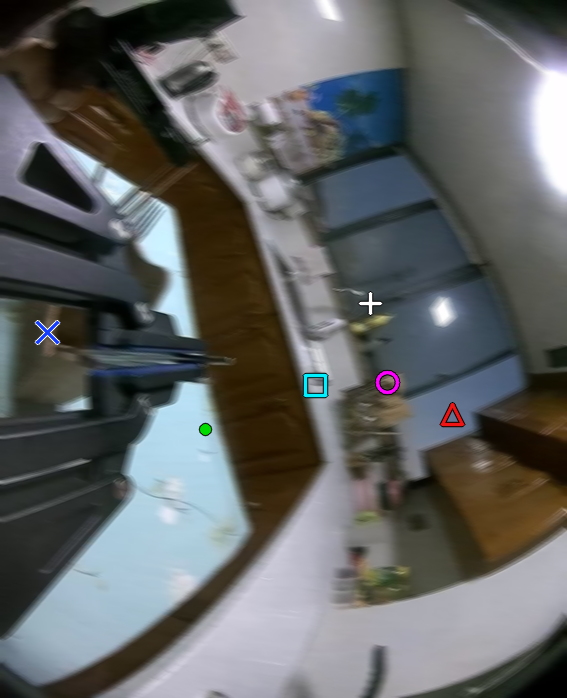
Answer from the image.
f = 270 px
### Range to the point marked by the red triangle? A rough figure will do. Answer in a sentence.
The image puts the point marked by the red triangle at a depth of 1.4 m.

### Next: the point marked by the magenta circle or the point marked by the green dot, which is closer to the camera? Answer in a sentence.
When the point marked by the magenta circle and the point marked by the green dot are compared by distance to the camera, the closer is the point marked by the green dot.

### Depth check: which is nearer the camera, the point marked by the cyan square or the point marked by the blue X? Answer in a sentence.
When the point marked by the cyan square and the point marked by the blue X are compared by distance to the camera, the closer is the point marked by the blue X.

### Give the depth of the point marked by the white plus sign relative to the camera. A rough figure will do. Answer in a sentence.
The camera is separated from the point marked by the white plus sign by 1.6 m.

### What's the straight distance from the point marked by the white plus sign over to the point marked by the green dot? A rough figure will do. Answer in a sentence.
The real-world distance between the point marked by the white plus sign and the point marked by the green dot is approximately 1.5 m.

